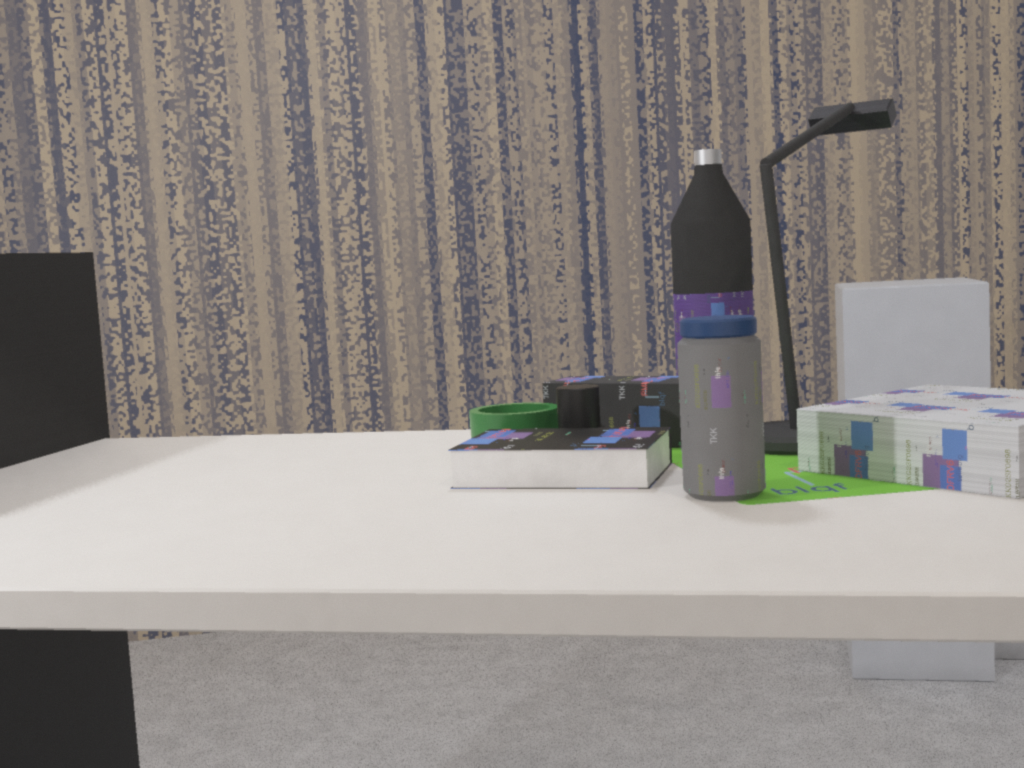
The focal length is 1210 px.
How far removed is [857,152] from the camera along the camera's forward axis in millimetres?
3710

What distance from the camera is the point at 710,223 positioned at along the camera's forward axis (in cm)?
130.1

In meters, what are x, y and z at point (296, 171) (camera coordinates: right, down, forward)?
(-0.605, -0.596, 3.396)

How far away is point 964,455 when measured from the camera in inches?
37.74

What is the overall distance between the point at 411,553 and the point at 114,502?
15.65 inches

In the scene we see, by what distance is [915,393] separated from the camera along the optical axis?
3.756ft

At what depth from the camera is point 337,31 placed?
3383mm

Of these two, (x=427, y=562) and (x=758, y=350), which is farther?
(x=758, y=350)

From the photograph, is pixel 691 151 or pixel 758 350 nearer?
pixel 758 350

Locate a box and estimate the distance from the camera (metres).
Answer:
(921, 438), 0.988 metres

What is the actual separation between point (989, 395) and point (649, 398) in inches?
13.07

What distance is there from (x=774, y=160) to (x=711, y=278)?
0.186m

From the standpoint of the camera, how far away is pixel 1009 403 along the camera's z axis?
3.425ft

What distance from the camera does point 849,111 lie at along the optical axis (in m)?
1.329

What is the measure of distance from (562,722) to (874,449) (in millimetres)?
1781

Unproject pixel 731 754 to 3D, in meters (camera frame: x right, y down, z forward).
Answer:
(0.442, 0.747, 2.440)

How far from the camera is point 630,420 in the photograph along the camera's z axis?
127.5cm

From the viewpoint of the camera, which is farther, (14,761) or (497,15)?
(497,15)
